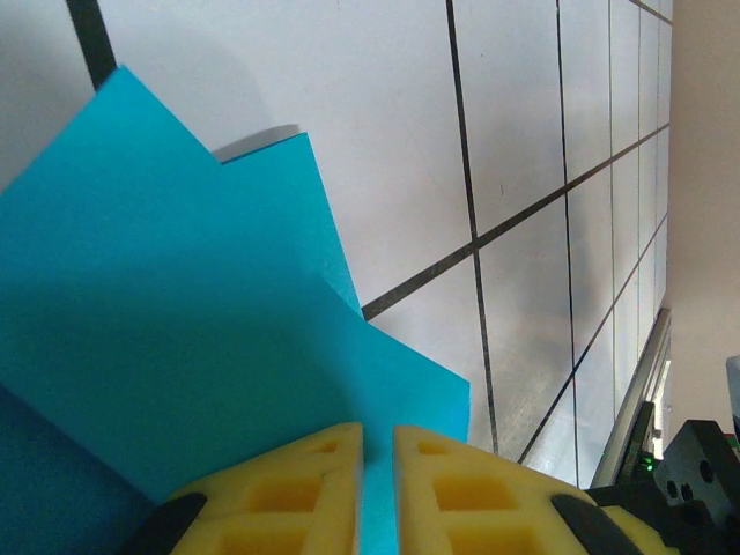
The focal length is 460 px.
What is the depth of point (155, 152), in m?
0.07
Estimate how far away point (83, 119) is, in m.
0.06
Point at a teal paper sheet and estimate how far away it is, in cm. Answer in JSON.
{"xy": [183, 328], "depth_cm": 7.0}
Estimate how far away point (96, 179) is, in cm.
6.0
